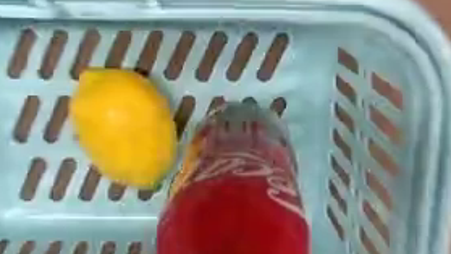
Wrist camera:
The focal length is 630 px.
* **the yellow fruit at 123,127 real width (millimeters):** 65
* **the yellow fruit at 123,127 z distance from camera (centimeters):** 40
